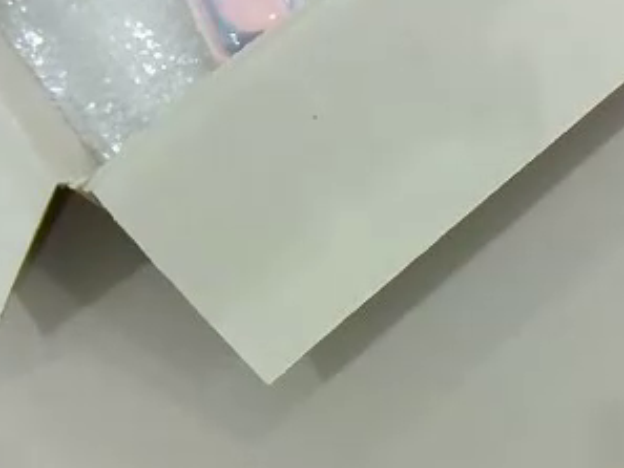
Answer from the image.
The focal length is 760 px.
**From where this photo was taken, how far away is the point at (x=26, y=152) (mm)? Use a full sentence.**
The image puts the point at (x=26, y=152) at a depth of 356 mm.

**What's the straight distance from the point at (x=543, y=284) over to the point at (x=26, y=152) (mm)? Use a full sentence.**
A string stretched from the point at (x=543, y=284) to the point at (x=26, y=152) would measure 280 mm.

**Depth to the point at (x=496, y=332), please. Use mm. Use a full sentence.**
The estimated depth of the point at (x=496, y=332) from the camera is 403 mm.

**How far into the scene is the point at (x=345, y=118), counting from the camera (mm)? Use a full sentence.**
The point at (x=345, y=118) is at a depth of 360 mm.

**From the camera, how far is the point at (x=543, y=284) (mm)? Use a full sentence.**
Looking through the camera, the point at (x=543, y=284) is about 405 mm away.

